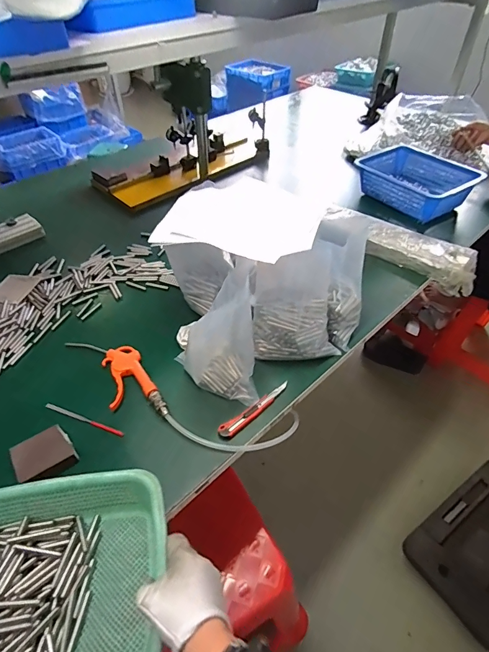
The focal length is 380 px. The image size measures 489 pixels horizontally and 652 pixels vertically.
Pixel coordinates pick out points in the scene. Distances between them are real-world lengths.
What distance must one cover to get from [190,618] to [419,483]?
1.206 metres

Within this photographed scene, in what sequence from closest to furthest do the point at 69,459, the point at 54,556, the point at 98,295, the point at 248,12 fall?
the point at 54,556, the point at 69,459, the point at 248,12, the point at 98,295

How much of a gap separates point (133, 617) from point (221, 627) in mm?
167

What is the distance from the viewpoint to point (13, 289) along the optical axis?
925 mm

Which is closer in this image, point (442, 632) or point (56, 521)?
point (56, 521)

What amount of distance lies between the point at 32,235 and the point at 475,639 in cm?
163.0

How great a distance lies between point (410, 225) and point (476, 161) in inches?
17.37

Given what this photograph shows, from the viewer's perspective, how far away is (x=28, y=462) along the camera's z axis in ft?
1.909

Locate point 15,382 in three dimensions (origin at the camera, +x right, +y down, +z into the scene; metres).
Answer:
(-0.442, 0.108, 0.734)

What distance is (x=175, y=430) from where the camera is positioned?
0.662m

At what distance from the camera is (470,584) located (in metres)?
1.043

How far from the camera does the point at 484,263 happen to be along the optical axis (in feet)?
4.215

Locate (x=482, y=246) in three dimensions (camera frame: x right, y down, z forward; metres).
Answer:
(0.781, -0.260, 1.248)

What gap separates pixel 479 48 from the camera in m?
1.560

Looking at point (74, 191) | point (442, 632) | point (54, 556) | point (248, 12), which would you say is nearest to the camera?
point (54, 556)

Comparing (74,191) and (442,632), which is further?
(74,191)

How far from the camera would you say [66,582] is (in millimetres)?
455

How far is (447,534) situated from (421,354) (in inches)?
30.71

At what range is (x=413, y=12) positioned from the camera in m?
1.573

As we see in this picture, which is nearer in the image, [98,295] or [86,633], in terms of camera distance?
[86,633]

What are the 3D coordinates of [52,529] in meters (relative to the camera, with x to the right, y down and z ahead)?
(-0.250, 0.265, 0.495)

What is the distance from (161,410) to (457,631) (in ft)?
3.435

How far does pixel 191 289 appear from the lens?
30.44 inches
